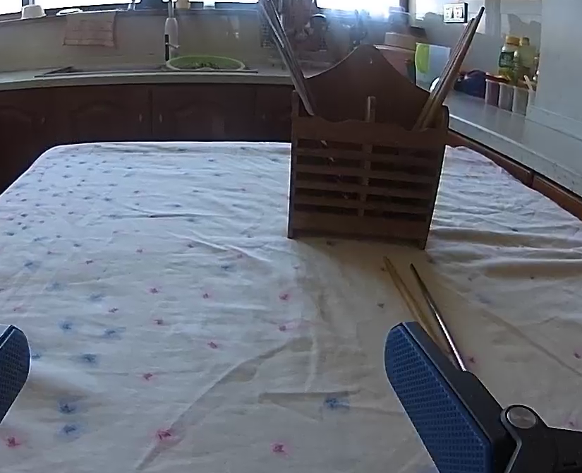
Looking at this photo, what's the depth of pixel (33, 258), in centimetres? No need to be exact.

Approx. 33 cm

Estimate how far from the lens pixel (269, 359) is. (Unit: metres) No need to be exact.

Approx. 0.26 m

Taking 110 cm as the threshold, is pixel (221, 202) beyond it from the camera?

No

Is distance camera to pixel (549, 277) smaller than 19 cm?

No

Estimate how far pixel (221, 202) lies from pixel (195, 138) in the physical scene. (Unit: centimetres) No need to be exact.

Approx. 104 cm

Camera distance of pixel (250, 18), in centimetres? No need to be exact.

Approx. 179 cm

